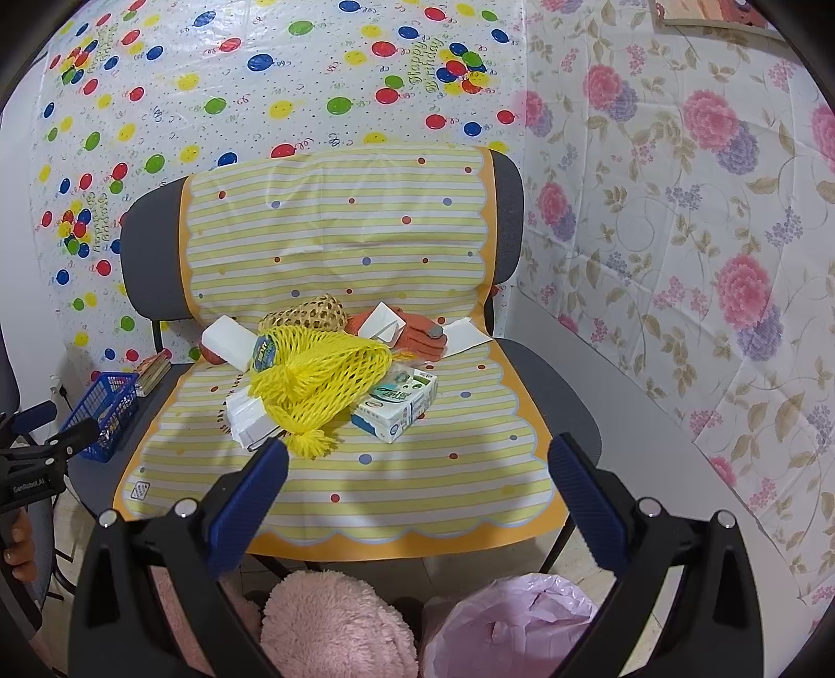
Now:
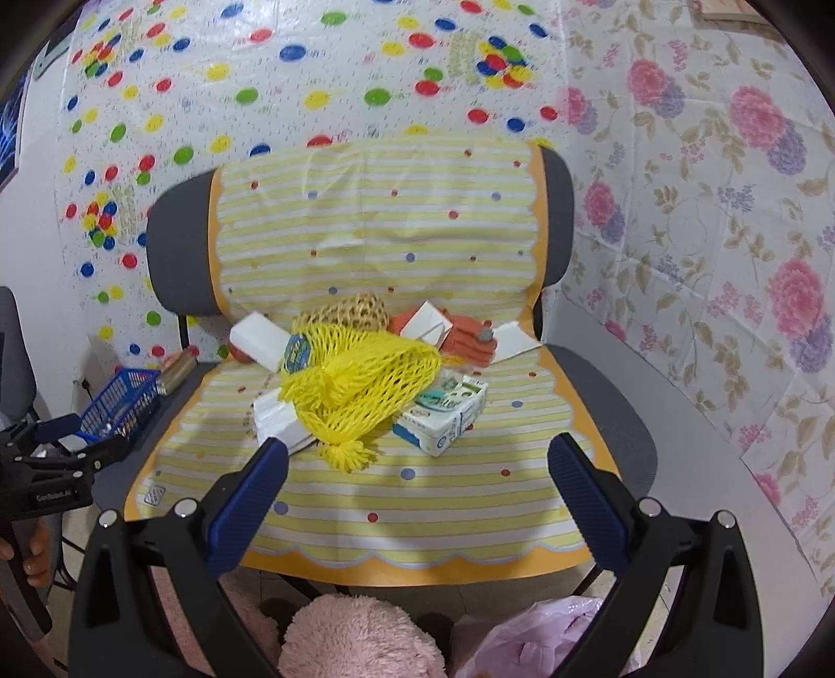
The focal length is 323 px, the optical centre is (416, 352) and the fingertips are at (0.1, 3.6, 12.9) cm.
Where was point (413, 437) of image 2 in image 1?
[368, 426]
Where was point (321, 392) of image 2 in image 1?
[285, 387]
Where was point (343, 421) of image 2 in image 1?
[305, 413]
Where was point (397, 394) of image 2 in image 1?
[352, 388]
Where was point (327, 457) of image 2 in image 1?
[293, 446]
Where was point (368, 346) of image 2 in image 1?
[327, 345]
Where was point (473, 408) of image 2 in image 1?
[423, 398]
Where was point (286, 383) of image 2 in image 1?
[254, 381]
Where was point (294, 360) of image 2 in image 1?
[261, 359]
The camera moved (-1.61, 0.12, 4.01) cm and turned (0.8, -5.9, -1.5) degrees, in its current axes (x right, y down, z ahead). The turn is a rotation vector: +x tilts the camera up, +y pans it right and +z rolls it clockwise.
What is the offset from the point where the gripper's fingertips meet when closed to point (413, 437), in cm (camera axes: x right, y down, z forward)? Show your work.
Match in image 1: (368, 426)
Lens distortion: too large to triangulate
Depth ≈ 33.9 cm
Right of the camera ≈ -0.3 cm
Down from the camera ≈ 9.2 cm
Offset = (right, down, depth) - fingertips = (-0.3, 9.2, 33.9) - (0.1, 3.6, 12.9) = (-0.4, 5.6, 21.0) cm
Would the fingertips close on that exact spot? no
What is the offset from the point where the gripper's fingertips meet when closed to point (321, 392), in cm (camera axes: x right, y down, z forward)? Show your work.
Match in image 1: (285, 387)
Lens distortion: small
With the camera's turn undone = (285, 387) rotated by (-0.8, 5.9, 1.5) degrees = (321, 387)
Disparity in y = 387 - 392 = -5 px, too small to triangulate
Depth ≈ 30.2 cm
Right of the camera ≈ -9.2 cm
Down from the camera ≈ 3.9 cm
Offset = (right, down, depth) - fingertips = (-9.2, 3.9, 30.2) - (0.1, 3.6, 12.9) = (-9.3, 0.3, 17.3) cm
Would the fingertips close on that exact spot? no
